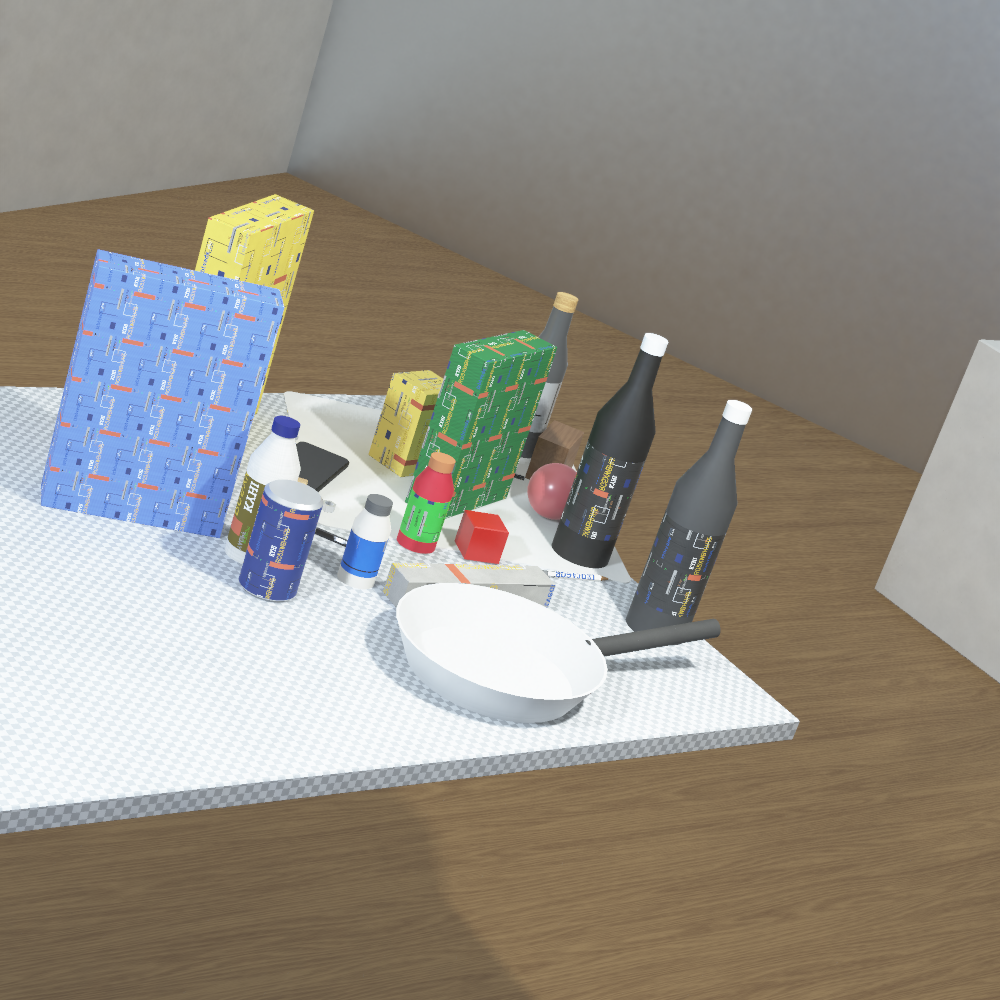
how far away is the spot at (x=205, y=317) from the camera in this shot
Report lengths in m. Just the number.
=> 2.28
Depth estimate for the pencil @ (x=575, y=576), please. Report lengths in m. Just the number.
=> 2.60
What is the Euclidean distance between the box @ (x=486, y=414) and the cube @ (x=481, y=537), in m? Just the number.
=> 0.16
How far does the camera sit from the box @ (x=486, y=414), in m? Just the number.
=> 2.60
